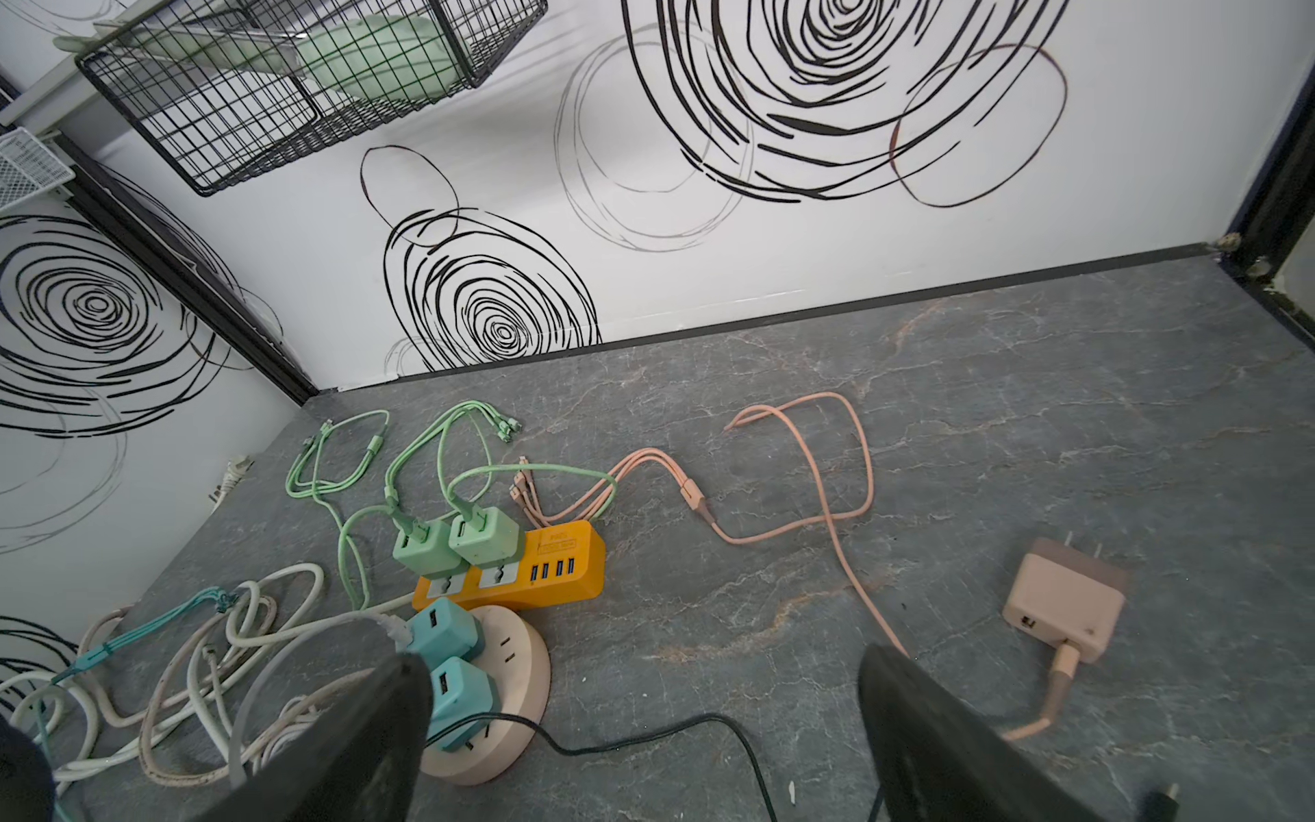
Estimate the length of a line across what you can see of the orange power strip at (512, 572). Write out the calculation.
Physical span ≈ 16.4 cm
Opposite edges: (415, 589), (604, 556)
Apparent span = √((604 − 415)² + (589 − 556)²) = 192 px
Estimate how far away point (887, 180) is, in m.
0.43
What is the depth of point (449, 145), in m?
0.50
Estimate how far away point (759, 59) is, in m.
0.39
